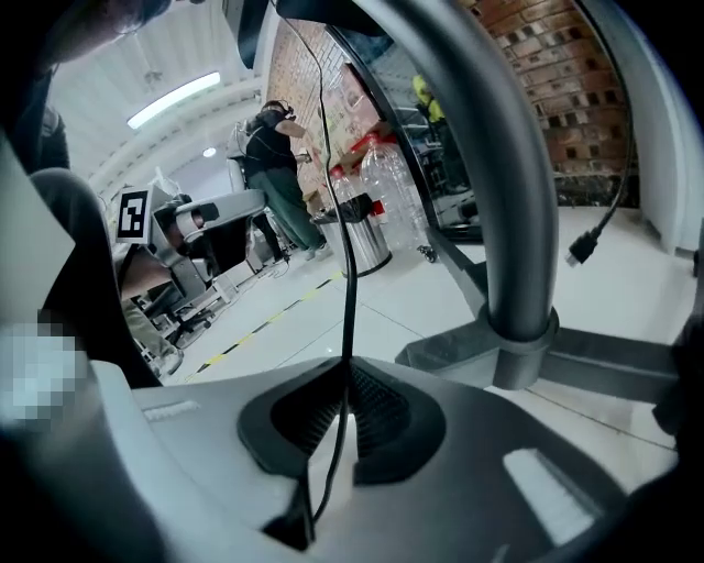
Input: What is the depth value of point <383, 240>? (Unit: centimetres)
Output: 65.1 centimetres
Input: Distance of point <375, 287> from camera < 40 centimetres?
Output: no
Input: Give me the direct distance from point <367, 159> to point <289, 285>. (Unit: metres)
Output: 0.832 metres
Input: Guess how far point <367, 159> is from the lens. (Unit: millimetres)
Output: 555 millimetres
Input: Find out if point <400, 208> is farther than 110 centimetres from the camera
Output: no
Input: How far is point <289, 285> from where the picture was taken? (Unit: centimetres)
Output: 103.6 centimetres
